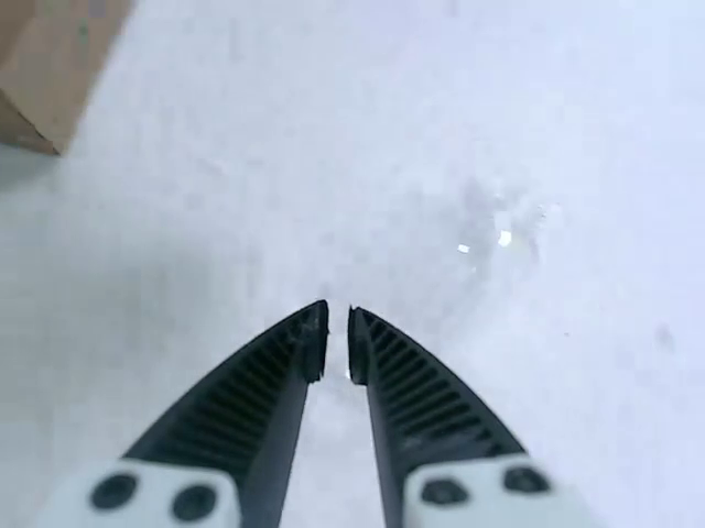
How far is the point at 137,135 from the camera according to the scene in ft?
0.74

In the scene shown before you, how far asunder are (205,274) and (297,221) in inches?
1.84

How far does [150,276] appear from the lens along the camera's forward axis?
0.685 ft

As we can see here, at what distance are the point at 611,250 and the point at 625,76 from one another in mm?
110

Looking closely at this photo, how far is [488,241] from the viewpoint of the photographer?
24.1cm

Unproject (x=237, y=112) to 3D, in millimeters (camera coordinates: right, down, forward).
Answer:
(-59, -72, 236)

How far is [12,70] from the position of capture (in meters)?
0.16

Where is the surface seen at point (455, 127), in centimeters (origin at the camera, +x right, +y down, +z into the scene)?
(4.8, -7.1, 25.6)

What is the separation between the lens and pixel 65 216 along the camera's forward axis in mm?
210

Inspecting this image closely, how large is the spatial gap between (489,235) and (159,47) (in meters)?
0.18

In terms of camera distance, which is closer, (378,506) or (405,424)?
(405,424)

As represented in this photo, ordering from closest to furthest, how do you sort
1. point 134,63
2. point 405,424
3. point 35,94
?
point 405,424, point 35,94, point 134,63

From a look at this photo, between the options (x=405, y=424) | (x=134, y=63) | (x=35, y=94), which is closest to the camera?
(x=405, y=424)

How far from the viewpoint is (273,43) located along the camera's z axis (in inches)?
9.84

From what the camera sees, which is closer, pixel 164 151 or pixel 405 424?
pixel 405 424

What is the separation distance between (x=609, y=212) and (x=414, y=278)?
0.371 ft

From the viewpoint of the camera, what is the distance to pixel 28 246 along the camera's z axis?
20.4 centimetres

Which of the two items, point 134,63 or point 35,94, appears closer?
point 35,94

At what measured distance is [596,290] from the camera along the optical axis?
243mm

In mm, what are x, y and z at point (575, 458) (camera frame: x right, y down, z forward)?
(93, 85, 218)

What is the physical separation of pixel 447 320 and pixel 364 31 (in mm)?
157

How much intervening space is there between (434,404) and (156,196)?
0.556ft

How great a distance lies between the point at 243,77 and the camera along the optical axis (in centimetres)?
24.2
